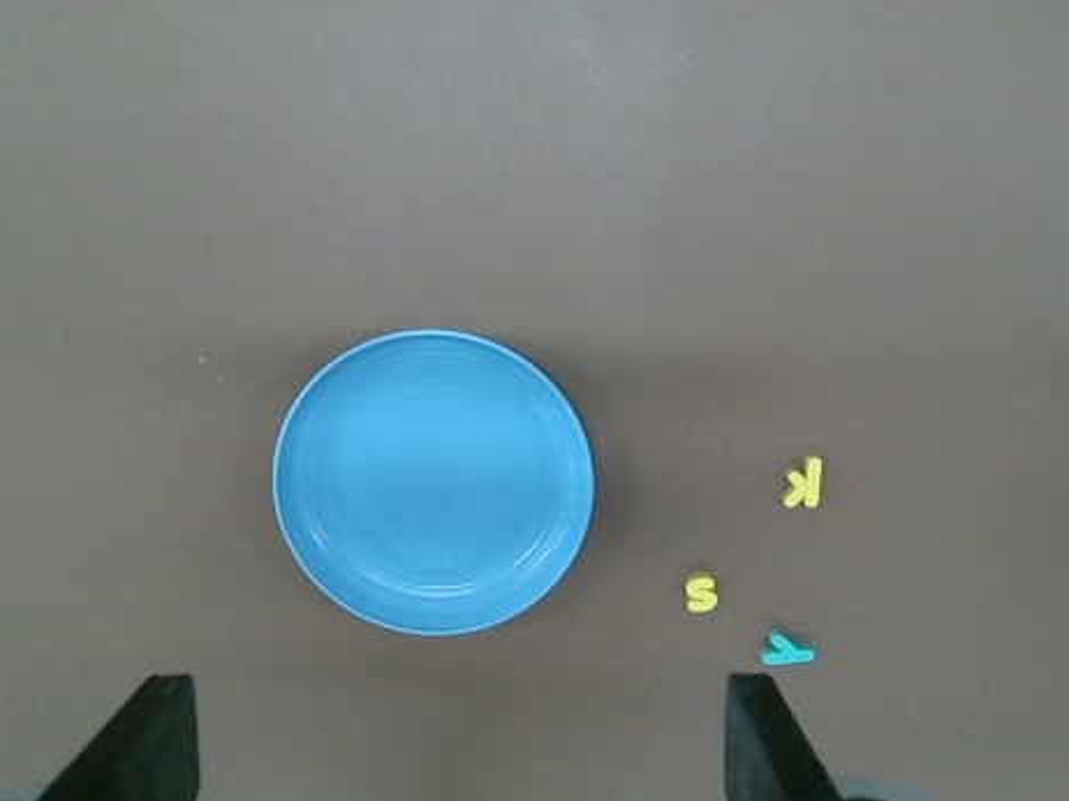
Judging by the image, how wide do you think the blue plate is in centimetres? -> 19.8
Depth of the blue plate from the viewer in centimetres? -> 57.4
